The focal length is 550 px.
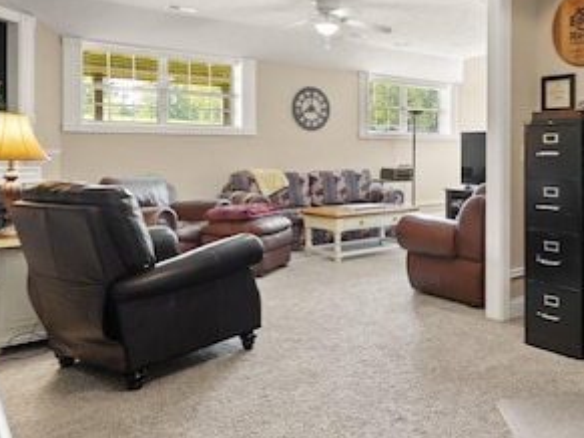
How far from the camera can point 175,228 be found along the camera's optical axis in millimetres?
5368

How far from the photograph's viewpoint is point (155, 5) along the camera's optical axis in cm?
587

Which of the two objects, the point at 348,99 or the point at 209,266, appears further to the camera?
the point at 348,99

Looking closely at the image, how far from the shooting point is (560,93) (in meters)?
3.40

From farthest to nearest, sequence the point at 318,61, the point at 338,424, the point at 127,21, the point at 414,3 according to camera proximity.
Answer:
the point at 318,61 → the point at 127,21 → the point at 414,3 → the point at 338,424

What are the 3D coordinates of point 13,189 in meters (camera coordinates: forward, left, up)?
(3.69, 1.55, 0.20)

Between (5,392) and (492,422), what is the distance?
2.27 metres

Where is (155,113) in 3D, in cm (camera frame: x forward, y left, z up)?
(681, 149, 124)

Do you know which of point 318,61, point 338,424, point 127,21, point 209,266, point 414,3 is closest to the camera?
point 338,424

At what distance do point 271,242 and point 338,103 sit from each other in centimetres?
307

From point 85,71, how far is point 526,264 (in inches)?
204

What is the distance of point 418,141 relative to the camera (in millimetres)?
8424

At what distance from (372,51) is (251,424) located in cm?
599

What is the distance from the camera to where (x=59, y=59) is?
6212 millimetres

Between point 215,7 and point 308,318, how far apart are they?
3.50 metres

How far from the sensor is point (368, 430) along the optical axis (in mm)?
2353

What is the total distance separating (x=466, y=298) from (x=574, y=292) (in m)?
1.15

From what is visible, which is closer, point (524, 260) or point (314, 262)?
point (524, 260)

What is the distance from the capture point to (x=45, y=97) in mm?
6094

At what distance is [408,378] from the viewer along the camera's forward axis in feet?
9.28

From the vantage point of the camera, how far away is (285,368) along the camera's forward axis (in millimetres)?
3106

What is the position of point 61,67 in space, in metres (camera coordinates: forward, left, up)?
(6.23, 2.26, 1.58)

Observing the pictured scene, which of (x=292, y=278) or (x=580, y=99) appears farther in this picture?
(x=292, y=278)
